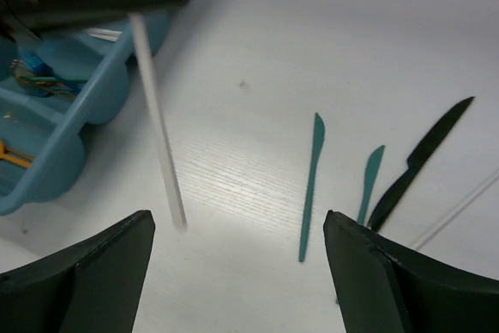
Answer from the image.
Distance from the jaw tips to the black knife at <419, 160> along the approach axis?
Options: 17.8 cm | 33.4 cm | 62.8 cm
17.8 cm
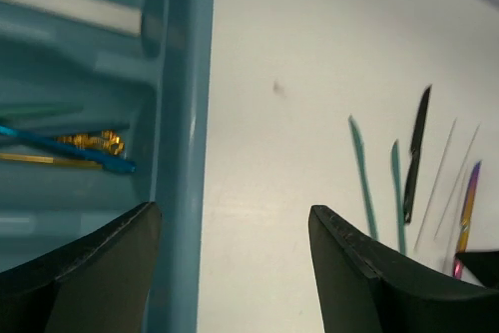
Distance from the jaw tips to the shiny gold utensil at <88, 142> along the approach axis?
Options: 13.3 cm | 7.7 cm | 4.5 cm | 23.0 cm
13.3 cm
